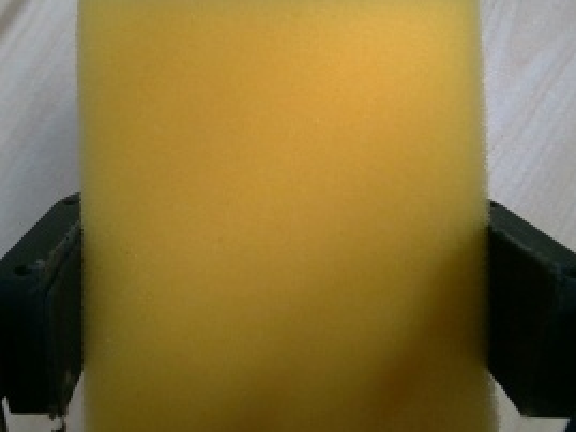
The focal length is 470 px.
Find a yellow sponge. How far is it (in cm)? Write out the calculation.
Position in the image: (283, 112)
Edge pixels: (84, 218), (484, 212)
Apparent span = √((484 - 84)² + (218 - 212)²) = 400 px
Actual span ≈ 6.6 cm
Distance from the camera = focal length · actual span / apparent span = 470 · 6.6 / 400 = 7.8 cm
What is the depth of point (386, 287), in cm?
7.4
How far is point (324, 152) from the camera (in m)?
0.073
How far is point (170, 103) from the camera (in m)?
0.073
